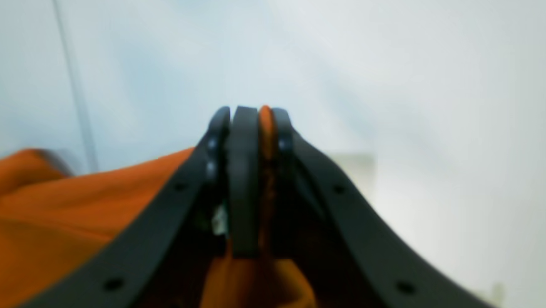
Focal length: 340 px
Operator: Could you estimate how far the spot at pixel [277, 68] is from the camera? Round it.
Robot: 6in.
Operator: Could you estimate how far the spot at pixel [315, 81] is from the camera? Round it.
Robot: 6in.
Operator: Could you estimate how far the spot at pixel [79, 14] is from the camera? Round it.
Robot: 6in.
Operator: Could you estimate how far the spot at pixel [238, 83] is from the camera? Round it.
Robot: 6in.
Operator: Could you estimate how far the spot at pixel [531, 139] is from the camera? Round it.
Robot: 6in.
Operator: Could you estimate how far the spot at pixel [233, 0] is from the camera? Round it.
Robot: 6in.
